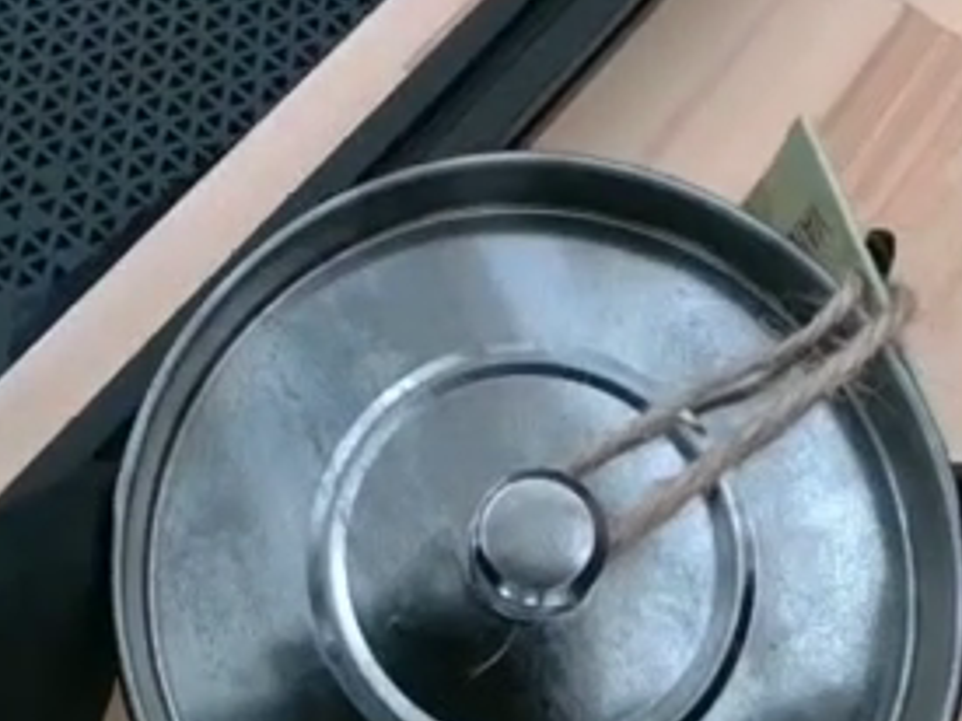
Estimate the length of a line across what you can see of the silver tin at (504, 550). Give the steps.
Physical size ≈ 7.4 cm
Opposite edges: (116, 555), (959, 546)
Apparent size = √((959 - 116)² + (555 - 546)²) = 843 px
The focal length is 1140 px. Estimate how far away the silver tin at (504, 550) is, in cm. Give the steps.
Distance = focal length · physical size / apparent size = 1140 · 7.4 / 843 = 10.0 cm
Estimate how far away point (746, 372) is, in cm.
10.5
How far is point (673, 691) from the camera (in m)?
0.096
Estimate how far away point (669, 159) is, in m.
0.212
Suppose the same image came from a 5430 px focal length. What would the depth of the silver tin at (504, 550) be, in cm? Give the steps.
Distance = focal length · physical size / apparent size = 5430 · 7.4 / 843 = 47.7 cm
